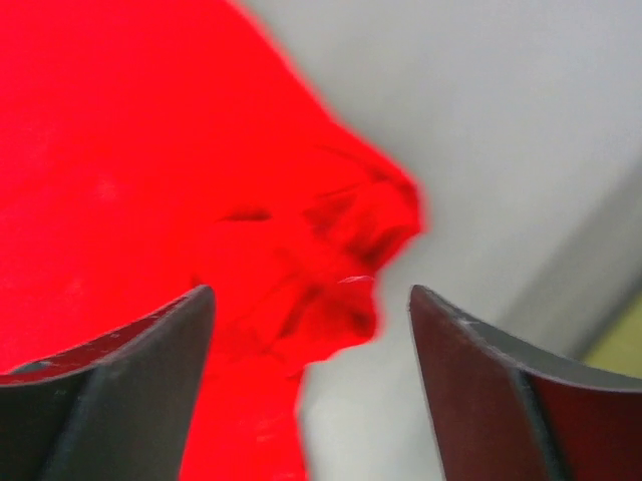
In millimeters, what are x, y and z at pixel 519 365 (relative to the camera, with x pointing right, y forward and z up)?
(40, 78, -24)

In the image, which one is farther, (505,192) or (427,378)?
(505,192)

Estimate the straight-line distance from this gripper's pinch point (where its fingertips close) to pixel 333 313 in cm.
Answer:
5.9

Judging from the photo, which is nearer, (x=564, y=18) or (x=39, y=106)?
(x=39, y=106)

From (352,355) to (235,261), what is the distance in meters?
0.101

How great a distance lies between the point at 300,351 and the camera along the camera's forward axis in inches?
8.18

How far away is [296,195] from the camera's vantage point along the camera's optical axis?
19.7cm

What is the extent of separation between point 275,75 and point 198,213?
3.50 inches

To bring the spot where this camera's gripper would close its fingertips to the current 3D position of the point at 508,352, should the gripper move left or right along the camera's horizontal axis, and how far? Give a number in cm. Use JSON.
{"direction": "right", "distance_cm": 4.5}

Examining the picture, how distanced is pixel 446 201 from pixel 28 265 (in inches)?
9.81

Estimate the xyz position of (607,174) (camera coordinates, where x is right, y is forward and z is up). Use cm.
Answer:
(19.0, 25.8, 4.6)

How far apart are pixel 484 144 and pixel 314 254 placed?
13.7 centimetres

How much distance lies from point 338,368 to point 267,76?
0.184 metres

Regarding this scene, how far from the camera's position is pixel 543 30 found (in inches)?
9.33

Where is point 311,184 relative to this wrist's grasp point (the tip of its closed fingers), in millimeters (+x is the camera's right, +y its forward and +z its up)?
(-1, 52, 50)

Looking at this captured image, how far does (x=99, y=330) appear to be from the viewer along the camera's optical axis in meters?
0.232

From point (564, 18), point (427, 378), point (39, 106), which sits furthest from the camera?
point (564, 18)

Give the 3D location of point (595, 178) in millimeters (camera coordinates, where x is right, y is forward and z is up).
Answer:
(182, 257, 43)

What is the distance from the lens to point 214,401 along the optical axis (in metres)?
0.234

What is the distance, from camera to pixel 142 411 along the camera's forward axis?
88mm

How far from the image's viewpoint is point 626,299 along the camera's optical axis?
0.901 feet

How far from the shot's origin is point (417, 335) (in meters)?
0.140

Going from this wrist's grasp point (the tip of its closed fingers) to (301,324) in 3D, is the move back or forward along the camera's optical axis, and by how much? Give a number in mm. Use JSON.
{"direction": "forward", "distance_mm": 59}

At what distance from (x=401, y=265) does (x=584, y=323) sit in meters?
0.142

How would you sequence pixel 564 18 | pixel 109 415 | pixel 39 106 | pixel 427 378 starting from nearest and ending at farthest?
pixel 109 415 < pixel 427 378 < pixel 39 106 < pixel 564 18

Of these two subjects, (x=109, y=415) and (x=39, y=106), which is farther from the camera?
(x=39, y=106)

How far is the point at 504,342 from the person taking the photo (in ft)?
0.305
